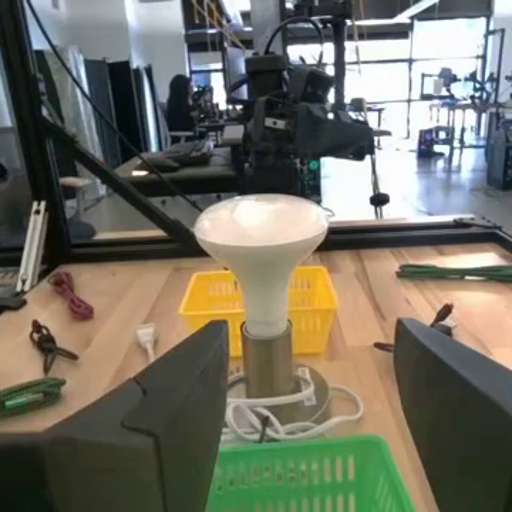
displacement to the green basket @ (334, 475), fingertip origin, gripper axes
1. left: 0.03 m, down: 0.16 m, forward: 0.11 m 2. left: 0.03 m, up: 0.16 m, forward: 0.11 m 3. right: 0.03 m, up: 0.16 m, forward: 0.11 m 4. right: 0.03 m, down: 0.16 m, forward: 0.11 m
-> 4
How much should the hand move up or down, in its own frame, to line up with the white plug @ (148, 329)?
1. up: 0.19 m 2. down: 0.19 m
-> 2
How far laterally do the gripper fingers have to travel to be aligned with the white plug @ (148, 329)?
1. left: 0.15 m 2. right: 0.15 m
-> 1
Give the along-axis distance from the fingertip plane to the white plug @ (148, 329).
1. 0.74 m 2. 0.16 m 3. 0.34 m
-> 3
